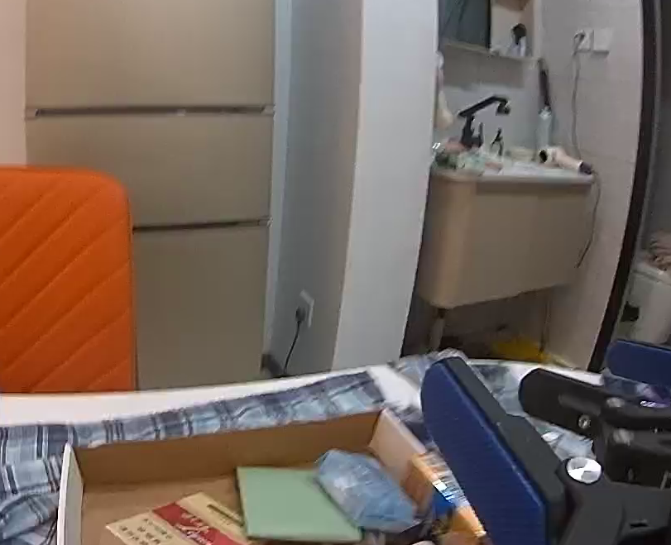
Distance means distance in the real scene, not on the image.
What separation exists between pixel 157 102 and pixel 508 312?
1.96 meters

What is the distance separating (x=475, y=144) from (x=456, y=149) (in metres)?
0.48

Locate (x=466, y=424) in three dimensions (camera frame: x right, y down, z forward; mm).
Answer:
(28, 31, 99)

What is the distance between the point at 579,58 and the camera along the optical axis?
6.025ft

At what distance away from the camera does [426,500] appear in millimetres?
305

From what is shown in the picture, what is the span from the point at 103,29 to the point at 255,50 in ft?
1.04

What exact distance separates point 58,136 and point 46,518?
796 mm

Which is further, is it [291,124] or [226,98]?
[291,124]

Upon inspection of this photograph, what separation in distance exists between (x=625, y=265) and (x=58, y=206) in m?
2.02

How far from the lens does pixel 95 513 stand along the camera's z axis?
28.7cm

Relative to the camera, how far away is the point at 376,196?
4.302 feet

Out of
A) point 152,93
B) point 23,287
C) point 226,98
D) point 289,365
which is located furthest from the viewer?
point 289,365

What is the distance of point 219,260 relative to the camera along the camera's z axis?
1.09 meters

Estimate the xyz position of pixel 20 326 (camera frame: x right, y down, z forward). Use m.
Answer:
(-0.380, 0.076, 0.537)

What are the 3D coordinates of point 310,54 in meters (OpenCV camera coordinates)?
(-0.053, -0.637, 1.409)

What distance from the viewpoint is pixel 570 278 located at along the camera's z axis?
1873mm

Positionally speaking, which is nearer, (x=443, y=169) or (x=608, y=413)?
(x=608, y=413)

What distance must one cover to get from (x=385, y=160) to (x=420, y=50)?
30.9cm

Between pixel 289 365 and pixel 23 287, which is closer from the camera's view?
pixel 23 287

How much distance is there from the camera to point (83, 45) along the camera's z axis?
0.81 metres

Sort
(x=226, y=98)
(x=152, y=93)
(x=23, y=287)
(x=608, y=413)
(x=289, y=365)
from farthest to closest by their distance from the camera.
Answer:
(x=289, y=365), (x=226, y=98), (x=152, y=93), (x=23, y=287), (x=608, y=413)

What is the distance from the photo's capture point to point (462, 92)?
1852 millimetres

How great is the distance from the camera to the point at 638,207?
1.77 metres
